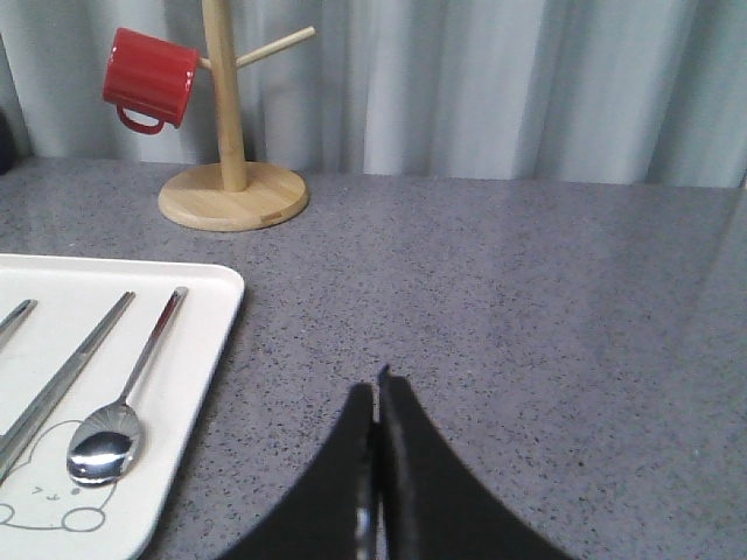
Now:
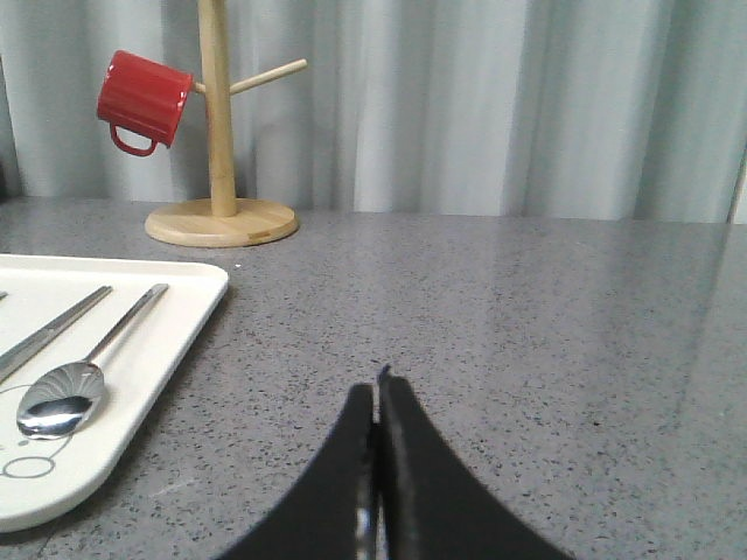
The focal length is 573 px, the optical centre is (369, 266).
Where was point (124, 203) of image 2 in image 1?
[134, 165]
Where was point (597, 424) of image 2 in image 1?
[581, 464]
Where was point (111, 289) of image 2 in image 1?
[134, 295]
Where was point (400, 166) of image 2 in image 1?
[411, 130]
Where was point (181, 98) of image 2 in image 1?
[188, 77]
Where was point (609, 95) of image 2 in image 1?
[633, 58]
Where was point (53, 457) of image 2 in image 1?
[103, 508]
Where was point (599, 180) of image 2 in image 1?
[614, 144]
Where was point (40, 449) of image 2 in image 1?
[91, 499]
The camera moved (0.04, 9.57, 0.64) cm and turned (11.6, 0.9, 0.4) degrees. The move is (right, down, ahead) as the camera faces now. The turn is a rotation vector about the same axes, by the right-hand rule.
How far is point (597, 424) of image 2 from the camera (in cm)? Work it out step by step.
Match in image 1: (581, 464)
Lens distortion: small
With the camera's turn undone = (581, 464) rotated by (-11.6, -0.9, -0.4) degrees = (593, 602)
Parallax in y = 602 - 424 = 178 px
Pixels from centre = 602 - 266 = 336 px
Depth = (focal length × move down - pixels from centre × move ahead) / parallax = (573 × 9.57 - 336 × 0.64) / 178 = (5483.61 - 215.04) / 178 = 5268.57 / 178 = 29.6 cm
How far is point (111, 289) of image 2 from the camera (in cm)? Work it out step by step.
Match in image 1: (134, 295)
Lens distortion: small
With the camera's turn undone = (134, 295) rotated by (-11.6, -0.9, -0.4) degrees = (116, 417)
Parallax in y = 417 - 289 = 128 px
Pixels from centre = 417 - 266 = 151 px
Depth = (focal length × move down - pixels from centre × move ahead) / parallax = (573 × 9.57 - 151 × 0.64) / 128 = (5483.61 - 96.64) / 128 = 5386.97 / 128 = 42.1 cm
